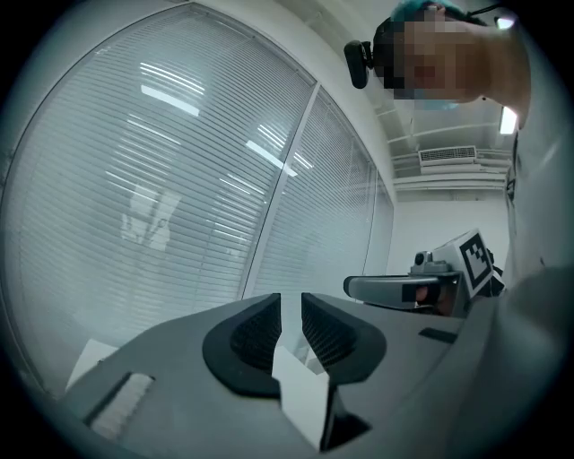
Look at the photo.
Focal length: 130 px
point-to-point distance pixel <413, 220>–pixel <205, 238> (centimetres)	275.2
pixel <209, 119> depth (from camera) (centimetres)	35.6
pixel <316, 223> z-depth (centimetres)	71.0
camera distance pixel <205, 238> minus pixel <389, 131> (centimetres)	-128.0
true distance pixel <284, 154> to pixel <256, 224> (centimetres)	33.9
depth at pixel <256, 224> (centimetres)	51.2
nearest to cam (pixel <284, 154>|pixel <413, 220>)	pixel <284, 154>
